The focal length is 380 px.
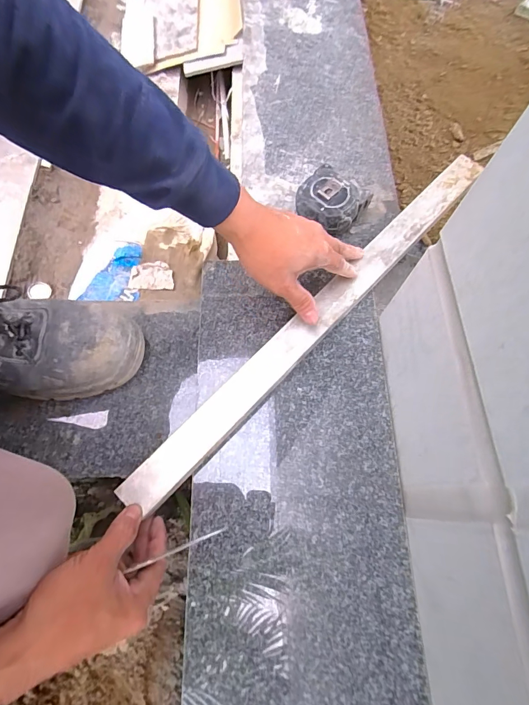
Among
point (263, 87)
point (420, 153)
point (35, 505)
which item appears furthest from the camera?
point (420, 153)

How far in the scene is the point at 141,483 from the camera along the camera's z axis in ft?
1.18

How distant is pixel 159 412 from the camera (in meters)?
0.43

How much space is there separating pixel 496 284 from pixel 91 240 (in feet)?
6.13

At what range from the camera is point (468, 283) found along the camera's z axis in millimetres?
269

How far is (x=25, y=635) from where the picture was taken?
248mm

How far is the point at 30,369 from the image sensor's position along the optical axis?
37.6cm

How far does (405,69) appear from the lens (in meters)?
0.89

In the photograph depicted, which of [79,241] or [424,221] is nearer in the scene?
[424,221]

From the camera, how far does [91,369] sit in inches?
15.12

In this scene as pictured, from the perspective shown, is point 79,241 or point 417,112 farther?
point 79,241

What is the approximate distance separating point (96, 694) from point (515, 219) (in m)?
0.58

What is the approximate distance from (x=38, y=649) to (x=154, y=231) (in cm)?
173.3

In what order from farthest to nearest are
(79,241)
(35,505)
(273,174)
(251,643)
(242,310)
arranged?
(79,241), (273,174), (242,310), (251,643), (35,505)

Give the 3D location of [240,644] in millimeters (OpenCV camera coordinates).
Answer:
(-21, 261, 336)

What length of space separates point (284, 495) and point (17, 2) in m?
0.40

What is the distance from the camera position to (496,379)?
9.50 inches

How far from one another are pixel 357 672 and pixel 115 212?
75.61 inches

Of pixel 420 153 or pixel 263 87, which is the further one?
pixel 420 153

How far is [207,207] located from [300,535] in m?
0.31

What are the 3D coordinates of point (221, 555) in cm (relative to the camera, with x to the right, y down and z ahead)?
(-4.1, 19.4, 36.0)

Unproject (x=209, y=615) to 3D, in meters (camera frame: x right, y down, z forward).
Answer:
(-0.050, 0.239, 0.342)

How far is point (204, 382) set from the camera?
423 mm
